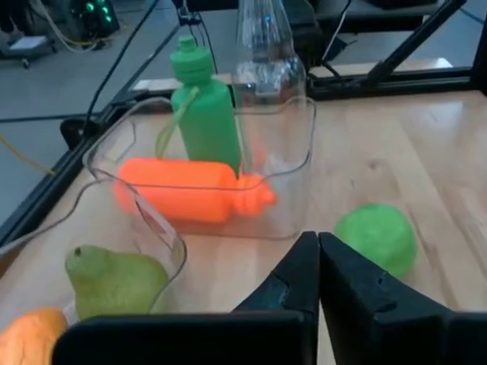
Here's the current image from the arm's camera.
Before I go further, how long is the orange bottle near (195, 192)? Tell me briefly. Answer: I'd put the orange bottle near (195, 192) at 16.3 cm.
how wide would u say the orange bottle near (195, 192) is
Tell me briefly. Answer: Looks like 7.0 cm.
